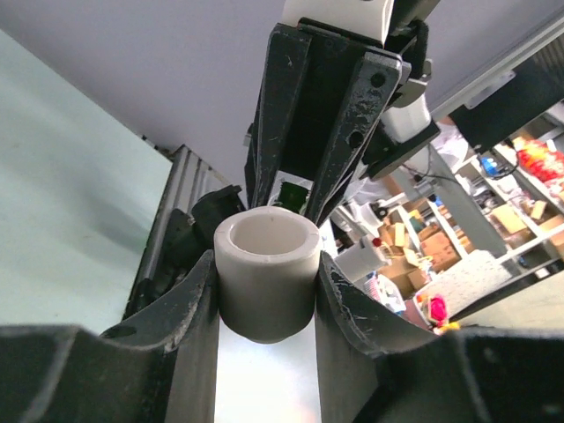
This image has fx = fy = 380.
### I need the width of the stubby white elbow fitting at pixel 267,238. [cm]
Around 2.9 cm, I'd say.

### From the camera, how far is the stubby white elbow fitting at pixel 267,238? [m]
Estimated at 0.131 m.

